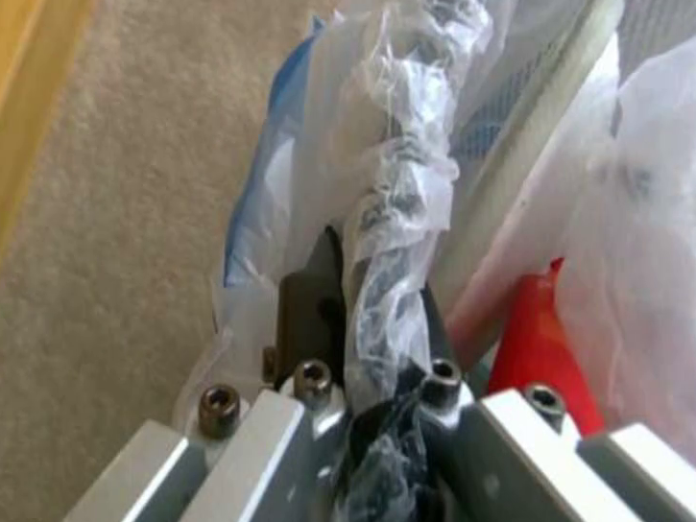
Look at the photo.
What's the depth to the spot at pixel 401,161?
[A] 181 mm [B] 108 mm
B
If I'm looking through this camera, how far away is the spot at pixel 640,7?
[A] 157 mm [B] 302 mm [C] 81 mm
A
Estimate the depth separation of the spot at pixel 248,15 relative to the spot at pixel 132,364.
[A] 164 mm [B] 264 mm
A
